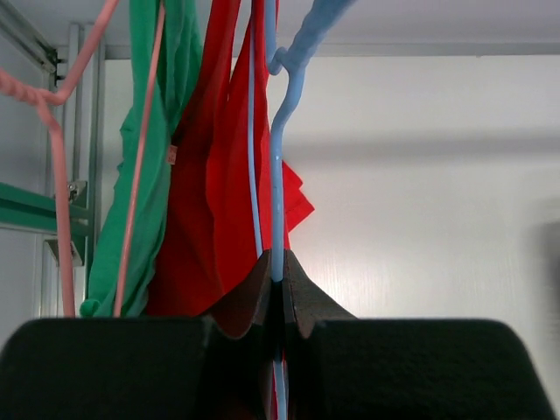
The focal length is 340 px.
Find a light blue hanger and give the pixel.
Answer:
[277, 175]

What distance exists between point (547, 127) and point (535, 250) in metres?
0.219

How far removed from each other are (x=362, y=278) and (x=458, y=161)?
10.14 inches

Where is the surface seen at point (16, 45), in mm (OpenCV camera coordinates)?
(-399, -254, 511)

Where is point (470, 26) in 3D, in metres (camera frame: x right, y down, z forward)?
(0.324, -0.324, 0.583)

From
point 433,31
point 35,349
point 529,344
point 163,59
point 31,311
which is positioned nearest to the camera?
point 35,349

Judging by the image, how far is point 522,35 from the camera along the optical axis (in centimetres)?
61.3

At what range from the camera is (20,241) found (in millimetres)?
473

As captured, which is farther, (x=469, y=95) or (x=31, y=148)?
(x=469, y=95)

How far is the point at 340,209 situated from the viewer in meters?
0.545

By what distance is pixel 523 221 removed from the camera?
1.852 feet

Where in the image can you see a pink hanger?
[60,175]

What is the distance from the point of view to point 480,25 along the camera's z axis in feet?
1.912

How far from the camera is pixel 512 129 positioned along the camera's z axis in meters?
0.586

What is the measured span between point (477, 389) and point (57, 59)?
72.0 centimetres

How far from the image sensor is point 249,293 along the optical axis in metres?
0.093

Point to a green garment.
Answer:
(144, 175)

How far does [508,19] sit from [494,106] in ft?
0.467

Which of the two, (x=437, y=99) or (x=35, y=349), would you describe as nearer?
(x=35, y=349)

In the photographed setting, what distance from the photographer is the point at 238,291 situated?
0.095 m
